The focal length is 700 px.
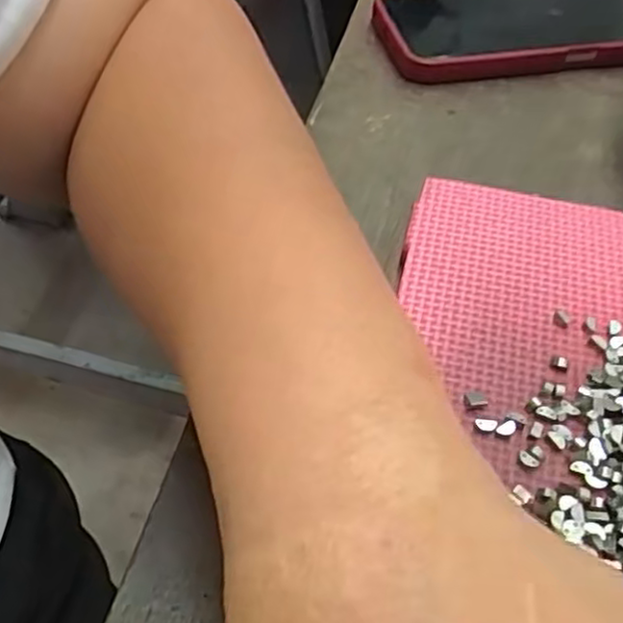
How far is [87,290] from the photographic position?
1.155 m

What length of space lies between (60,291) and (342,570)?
1.159 m

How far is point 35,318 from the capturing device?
1.151 metres

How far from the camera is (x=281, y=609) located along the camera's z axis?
112 millimetres

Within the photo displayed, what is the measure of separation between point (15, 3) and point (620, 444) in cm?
21.9

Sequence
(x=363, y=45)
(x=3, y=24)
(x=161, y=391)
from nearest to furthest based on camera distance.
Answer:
(x=3, y=24)
(x=363, y=45)
(x=161, y=391)

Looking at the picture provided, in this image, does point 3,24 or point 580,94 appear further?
point 580,94

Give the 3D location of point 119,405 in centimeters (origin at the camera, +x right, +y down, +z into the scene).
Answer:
(-27.0, 13.2, 97.3)

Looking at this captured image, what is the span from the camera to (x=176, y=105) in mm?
204

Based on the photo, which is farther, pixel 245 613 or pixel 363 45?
pixel 363 45

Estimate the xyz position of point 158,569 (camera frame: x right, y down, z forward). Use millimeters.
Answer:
(-47, 79, 210)

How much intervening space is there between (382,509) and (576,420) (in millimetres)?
139

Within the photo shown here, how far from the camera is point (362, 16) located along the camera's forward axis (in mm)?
423

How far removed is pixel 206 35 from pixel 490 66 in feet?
0.698

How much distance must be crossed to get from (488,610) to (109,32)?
7.66 inches

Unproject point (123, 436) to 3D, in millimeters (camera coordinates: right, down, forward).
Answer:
(-270, 180, 990)

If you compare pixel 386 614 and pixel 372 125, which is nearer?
pixel 386 614

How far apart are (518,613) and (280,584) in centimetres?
3.8

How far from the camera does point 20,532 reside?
12.71 inches

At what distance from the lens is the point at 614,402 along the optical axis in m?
0.236

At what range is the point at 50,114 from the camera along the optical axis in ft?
0.745

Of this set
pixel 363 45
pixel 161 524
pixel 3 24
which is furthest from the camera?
pixel 363 45

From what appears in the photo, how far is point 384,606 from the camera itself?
0.354 feet
